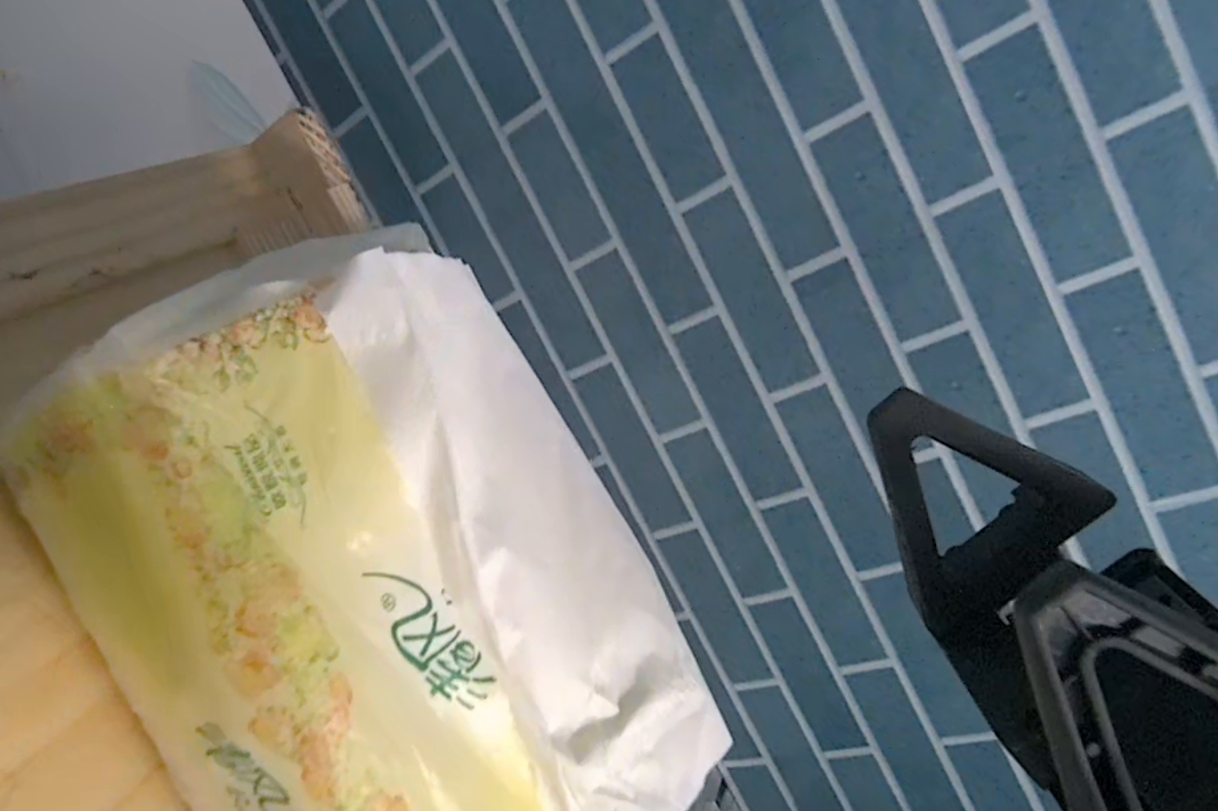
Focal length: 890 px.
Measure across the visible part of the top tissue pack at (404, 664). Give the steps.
Actual size ≈ 10.3 cm
Edges: (179, 790), (631, 538)
Size in the image = √((631 − 179)² + (790 − 538)²) = 518 px
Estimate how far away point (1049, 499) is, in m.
0.261
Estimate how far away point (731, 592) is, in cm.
63.5
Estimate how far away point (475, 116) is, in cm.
57.5
